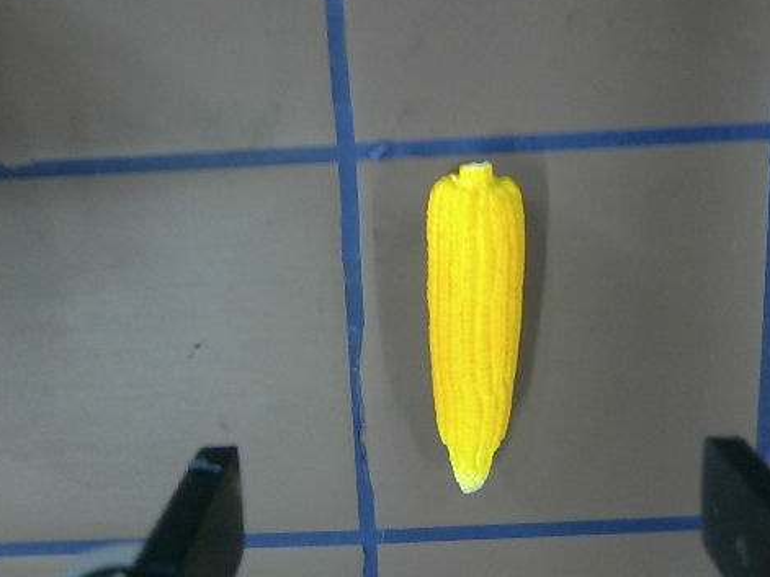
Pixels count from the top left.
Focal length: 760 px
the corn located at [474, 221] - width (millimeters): 48
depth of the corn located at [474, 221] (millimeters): 378
